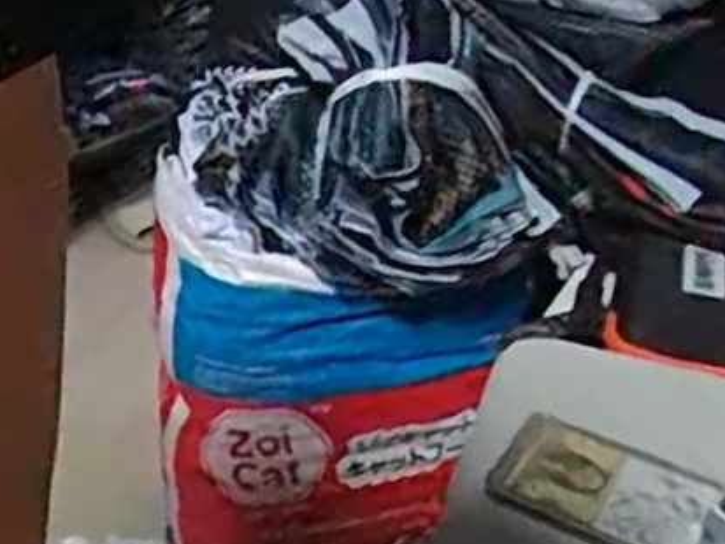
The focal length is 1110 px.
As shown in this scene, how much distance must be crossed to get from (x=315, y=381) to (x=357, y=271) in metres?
0.16

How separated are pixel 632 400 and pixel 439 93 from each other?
0.29 metres

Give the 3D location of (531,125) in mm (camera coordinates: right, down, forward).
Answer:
(147, -128, 978)

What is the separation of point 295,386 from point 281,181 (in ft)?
0.76

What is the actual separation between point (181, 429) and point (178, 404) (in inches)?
0.97

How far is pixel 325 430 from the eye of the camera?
3.598 ft

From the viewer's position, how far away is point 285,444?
1093mm

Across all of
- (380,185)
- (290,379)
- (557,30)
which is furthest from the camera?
(290,379)

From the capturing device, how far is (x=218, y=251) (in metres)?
0.99

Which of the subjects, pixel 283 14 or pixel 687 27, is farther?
pixel 283 14

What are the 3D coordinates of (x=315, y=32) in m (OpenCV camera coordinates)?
(-0.041, -0.210, 0.966)

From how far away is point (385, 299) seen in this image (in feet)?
3.19

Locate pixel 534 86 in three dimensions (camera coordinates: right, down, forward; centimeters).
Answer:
(14.6, -15.8, 95.1)

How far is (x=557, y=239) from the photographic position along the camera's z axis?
1078mm

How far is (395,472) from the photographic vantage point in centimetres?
114.4

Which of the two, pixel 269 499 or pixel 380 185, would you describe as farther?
pixel 269 499

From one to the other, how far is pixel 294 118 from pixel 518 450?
396 millimetres

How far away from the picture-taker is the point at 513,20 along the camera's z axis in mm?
961

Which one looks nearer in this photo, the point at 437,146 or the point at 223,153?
the point at 437,146

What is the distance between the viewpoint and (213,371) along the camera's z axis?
106.8 cm

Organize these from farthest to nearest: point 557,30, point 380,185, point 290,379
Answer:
point 290,379 > point 557,30 > point 380,185

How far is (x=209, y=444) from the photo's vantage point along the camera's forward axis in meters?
1.09

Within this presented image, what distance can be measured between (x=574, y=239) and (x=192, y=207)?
1.173 ft
